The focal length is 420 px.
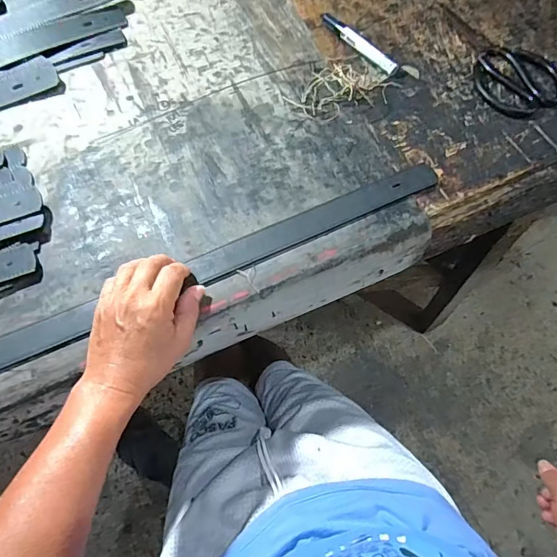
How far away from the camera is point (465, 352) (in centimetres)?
119.3

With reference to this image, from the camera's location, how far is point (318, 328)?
1.196 m

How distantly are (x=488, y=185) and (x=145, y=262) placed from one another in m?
0.389

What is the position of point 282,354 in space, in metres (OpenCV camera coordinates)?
(0.008, 0.161, 0.900)

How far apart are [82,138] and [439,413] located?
104.3cm

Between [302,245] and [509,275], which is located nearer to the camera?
[302,245]

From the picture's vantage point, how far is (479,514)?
102.6 cm

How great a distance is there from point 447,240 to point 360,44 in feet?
0.937

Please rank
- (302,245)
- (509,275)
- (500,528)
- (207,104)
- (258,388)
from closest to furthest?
(302,245), (207,104), (258,388), (500,528), (509,275)

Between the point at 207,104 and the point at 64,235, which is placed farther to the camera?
the point at 207,104

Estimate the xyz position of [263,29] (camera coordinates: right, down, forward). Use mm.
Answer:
(-21, -348, 591)

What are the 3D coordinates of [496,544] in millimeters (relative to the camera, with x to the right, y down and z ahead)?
(510, 622, 1000)

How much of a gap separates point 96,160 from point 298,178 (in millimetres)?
241

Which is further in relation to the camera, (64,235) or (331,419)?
(331,419)

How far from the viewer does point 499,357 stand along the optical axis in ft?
3.918

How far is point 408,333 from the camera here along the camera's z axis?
1.207 meters

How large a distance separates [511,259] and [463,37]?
88.4 cm

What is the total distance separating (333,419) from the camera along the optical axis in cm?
54.1

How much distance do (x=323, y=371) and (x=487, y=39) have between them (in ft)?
2.755

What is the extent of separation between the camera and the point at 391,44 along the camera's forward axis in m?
0.582

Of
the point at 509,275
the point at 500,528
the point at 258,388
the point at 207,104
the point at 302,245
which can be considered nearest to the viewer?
the point at 302,245

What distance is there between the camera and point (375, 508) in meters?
0.406

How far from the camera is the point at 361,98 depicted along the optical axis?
21.25 inches
